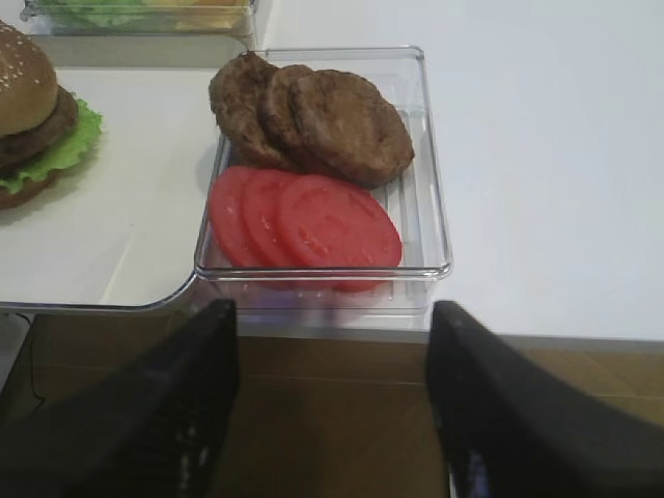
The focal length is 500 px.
Q: What is the distance between the camera and the paper-lined tray at [105, 250]? Give it in mm. Tell me briefly.
A: It's 326 mm away.
Q: need to line the fingers up with the paper-lined tray at [105, 250], which way, left or right? Tell me briefly.
A: From what I can see, left.
